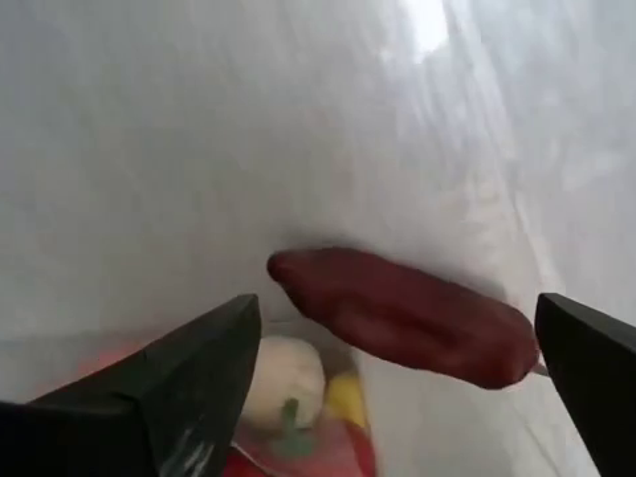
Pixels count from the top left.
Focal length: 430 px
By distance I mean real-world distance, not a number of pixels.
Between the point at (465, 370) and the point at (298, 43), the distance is 6 inches.
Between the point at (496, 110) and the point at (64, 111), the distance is 7 inches.
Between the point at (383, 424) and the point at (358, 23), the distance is 8 inches.
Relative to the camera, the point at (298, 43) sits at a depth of 7 inches.
